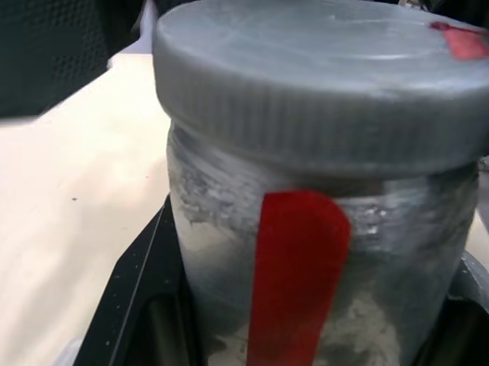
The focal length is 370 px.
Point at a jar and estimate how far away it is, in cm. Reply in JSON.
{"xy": [351, 101], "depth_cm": 4.8}
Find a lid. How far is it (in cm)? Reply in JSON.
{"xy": [271, 104], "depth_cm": 5.0}
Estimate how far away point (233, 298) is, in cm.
5.7
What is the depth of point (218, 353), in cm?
6.4
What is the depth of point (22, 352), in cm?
22.3
